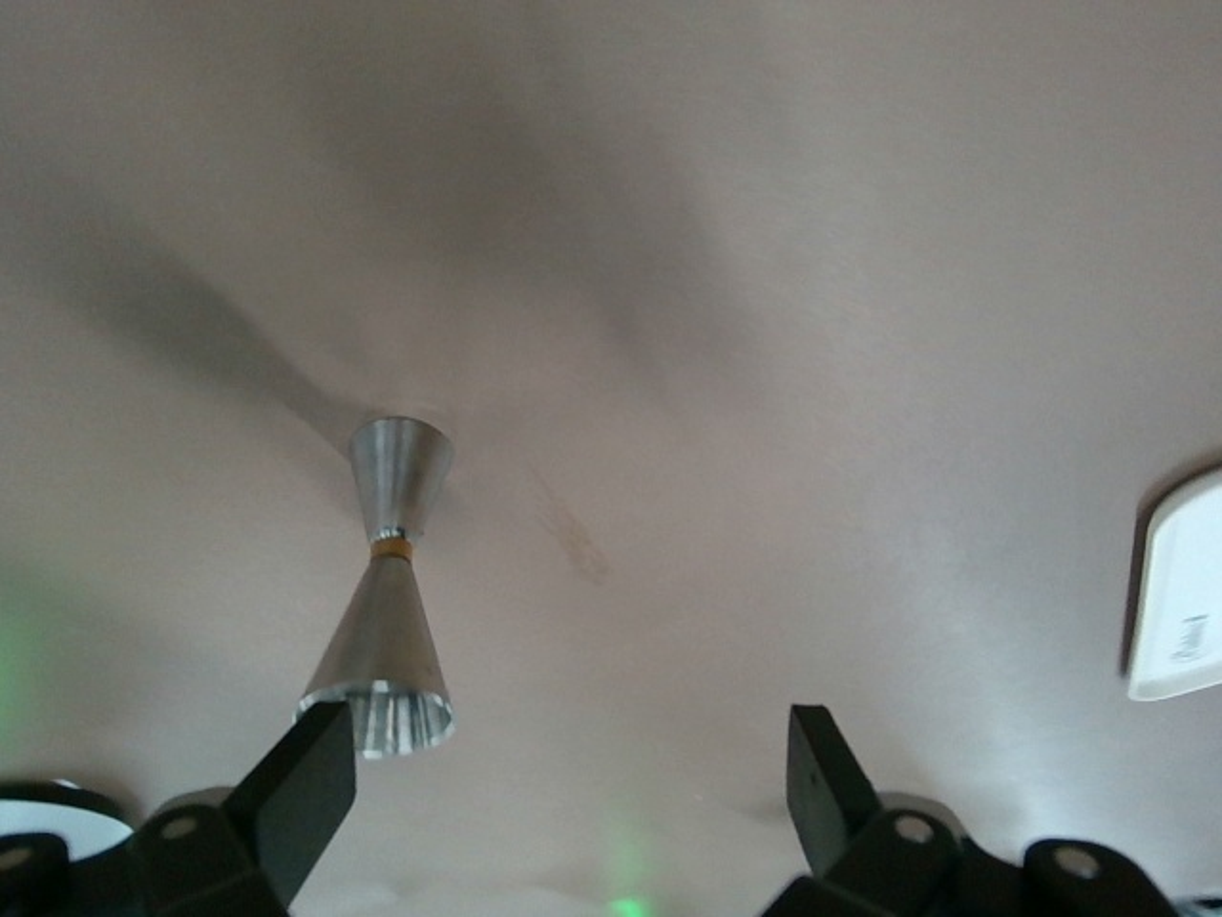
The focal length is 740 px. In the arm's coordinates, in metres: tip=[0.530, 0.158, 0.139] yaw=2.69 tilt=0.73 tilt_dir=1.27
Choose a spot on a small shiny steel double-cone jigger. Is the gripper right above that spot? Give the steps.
Small shiny steel double-cone jigger: at (379, 667)
Going straight down, the gripper lands at: (530, 342)
Offset right in the picture ≈ -0.054 m
Offset up in the picture ≈ -0.033 m
Picture right, in the arm's axes = (cos(yaw), sin(yaw)) = (cos(2.69), sin(2.69)) = (-0.900, 0.436)
Picture up, in the arm's axes = (-sin(yaw), cos(yaw)) = (-0.436, -0.900)
Move = offset right × picture right + offset up × picture up = -0.054 × (-0.900, 0.436) + (-0.033) × (-0.436, -0.900) = (0.063, 0.006) m
Goal = tip + move = (0.530, 0.158) + (0.063, 0.006) = (0.593, 0.164) m
Distance to move = √(0.063² + 0.006²) = 0.063 m
Lined up (within 0.02 m)? 0.063 ≥ 0.02, so no
